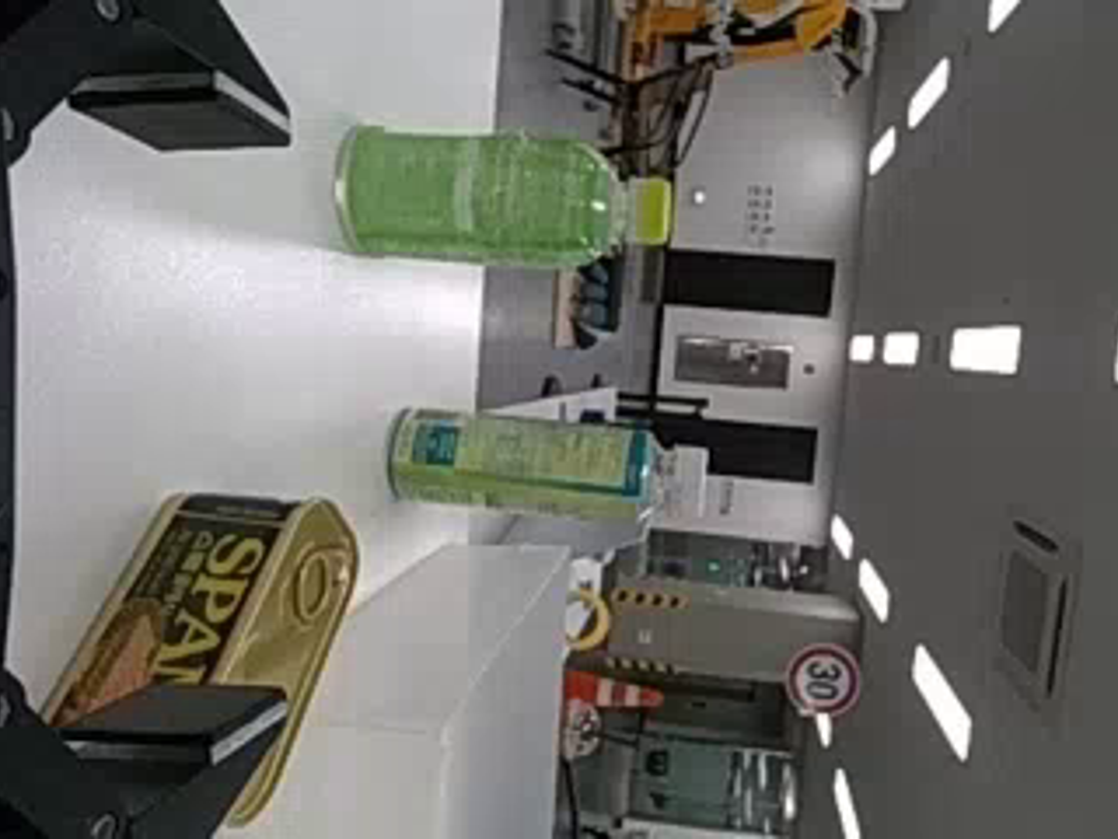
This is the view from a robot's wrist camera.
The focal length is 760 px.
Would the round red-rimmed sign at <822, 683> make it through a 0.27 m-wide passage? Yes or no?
No
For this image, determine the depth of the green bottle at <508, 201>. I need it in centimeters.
34.4 cm
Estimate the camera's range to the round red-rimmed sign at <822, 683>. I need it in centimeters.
470.3 cm
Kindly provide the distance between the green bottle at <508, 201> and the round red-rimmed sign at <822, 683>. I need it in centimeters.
483.7 cm
